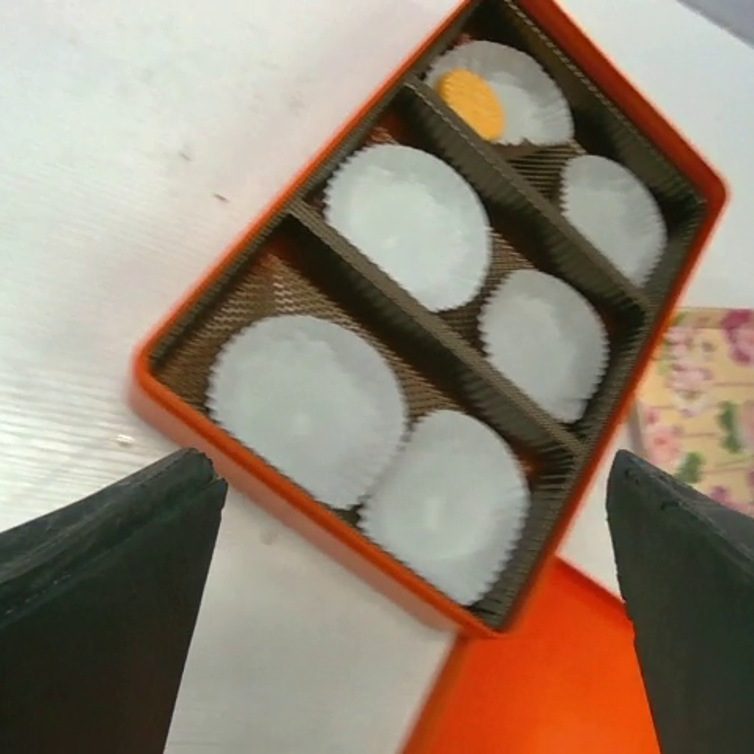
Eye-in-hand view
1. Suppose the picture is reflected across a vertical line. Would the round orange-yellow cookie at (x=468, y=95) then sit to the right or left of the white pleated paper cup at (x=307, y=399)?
left
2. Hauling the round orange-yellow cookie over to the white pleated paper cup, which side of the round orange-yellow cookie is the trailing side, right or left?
right
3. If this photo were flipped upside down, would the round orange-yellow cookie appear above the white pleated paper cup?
no
